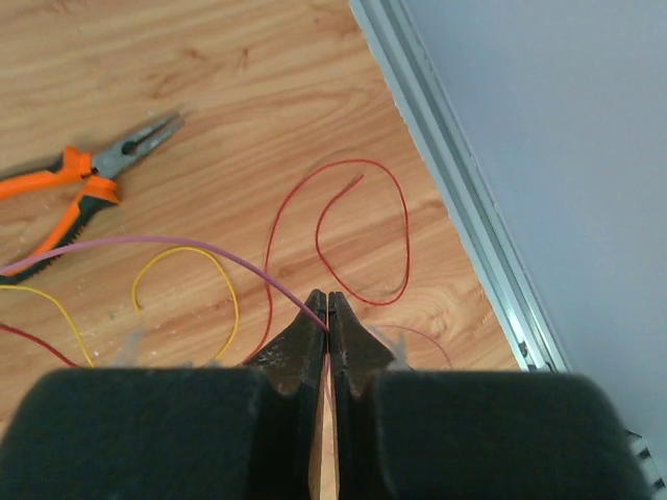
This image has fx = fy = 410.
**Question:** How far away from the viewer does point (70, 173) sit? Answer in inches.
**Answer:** approximately 10.5 in

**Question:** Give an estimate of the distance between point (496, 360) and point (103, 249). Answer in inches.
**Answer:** approximately 12.6 in

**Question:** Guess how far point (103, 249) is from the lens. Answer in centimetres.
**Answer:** approximately 28.3 cm

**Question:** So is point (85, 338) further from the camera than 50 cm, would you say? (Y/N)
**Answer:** N

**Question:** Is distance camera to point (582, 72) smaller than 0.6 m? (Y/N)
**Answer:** Y

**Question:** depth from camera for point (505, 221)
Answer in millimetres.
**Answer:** approximately 390 mm

